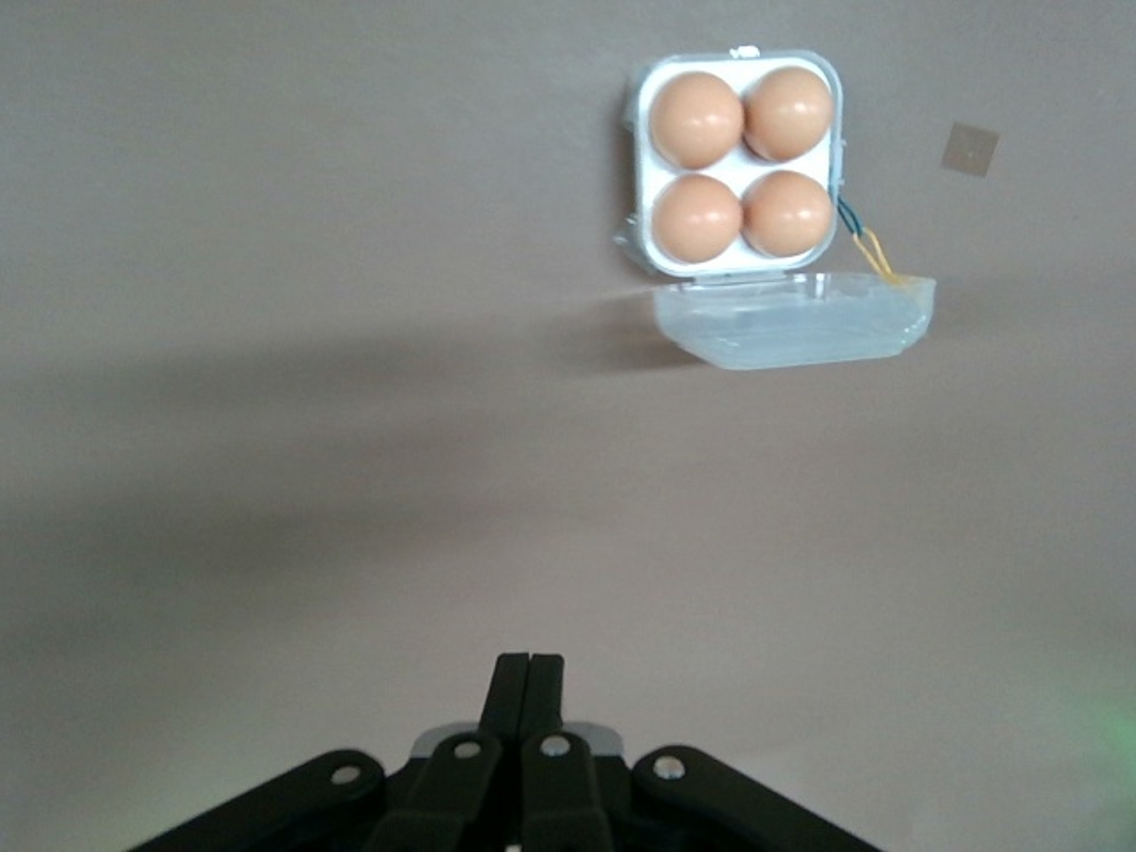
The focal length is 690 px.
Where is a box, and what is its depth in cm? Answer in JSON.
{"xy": [657, 233], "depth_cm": 32.0}
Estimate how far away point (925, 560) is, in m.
0.456
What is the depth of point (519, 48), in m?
0.328
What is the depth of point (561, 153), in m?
0.346
